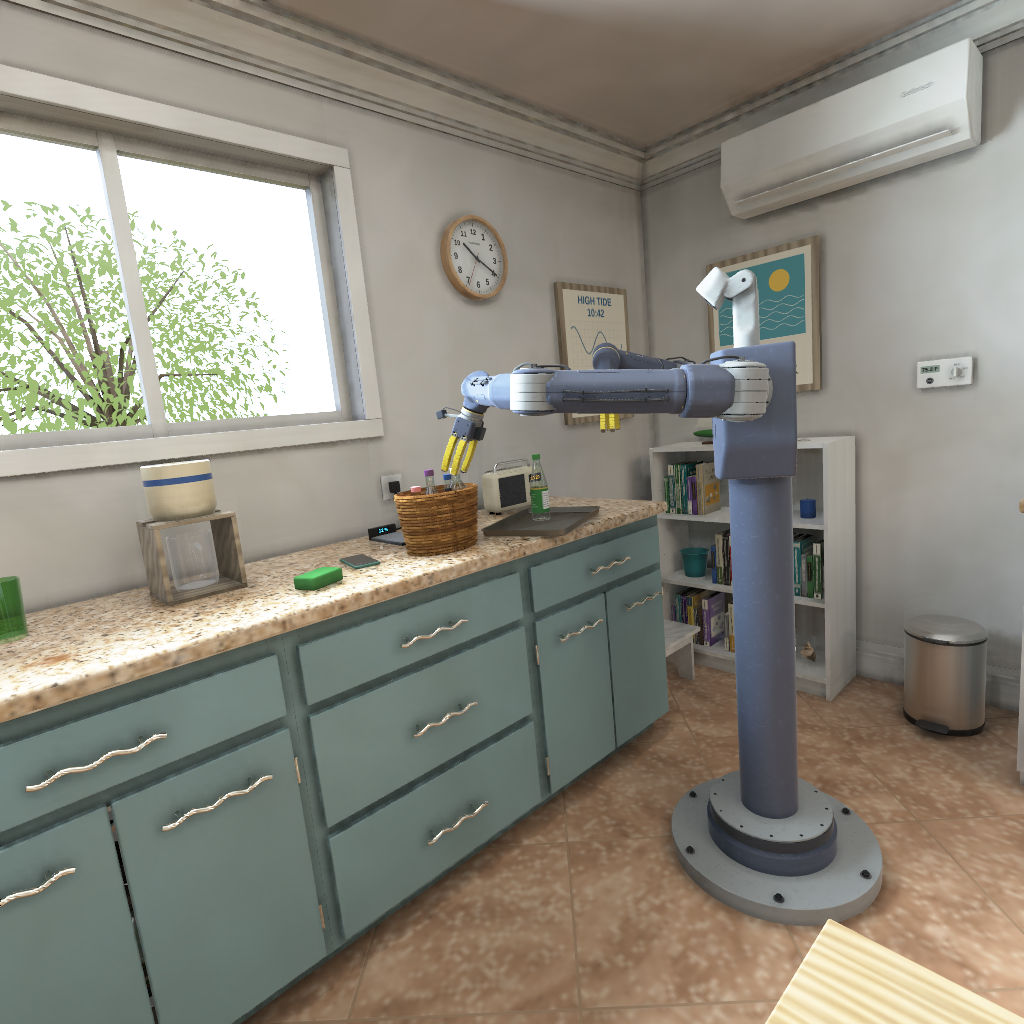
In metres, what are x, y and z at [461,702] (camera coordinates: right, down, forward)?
(-0.134, 0.505, 1.591)

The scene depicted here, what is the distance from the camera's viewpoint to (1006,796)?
180.5cm

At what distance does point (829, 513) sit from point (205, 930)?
2.312 meters

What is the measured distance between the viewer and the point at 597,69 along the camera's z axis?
6.962 feet

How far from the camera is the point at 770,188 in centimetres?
241.1

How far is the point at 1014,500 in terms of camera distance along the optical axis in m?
2.151

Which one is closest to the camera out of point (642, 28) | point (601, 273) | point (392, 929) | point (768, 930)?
point (768, 930)

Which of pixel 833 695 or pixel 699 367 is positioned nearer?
pixel 699 367

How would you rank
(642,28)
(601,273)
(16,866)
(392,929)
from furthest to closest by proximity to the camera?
1. (601,273)
2. (642,28)
3. (392,929)
4. (16,866)

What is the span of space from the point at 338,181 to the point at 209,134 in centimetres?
38.2

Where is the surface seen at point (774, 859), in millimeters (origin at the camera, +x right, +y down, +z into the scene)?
(669, 886, 1531)

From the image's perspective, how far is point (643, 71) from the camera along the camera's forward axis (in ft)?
7.098

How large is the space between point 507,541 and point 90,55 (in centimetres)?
160.8

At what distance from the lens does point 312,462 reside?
6.303 ft

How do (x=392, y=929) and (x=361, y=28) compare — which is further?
(x=361, y=28)

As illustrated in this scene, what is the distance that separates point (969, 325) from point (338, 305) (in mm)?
2232

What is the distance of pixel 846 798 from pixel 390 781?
1.414 m

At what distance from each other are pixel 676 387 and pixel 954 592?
1.844m

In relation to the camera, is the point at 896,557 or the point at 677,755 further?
the point at 896,557

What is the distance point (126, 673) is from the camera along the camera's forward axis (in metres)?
1.047

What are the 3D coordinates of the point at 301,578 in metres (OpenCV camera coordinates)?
(-0.493, 0.156, 1.406)

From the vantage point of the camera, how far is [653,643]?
2193 mm

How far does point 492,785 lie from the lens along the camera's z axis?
1.683m
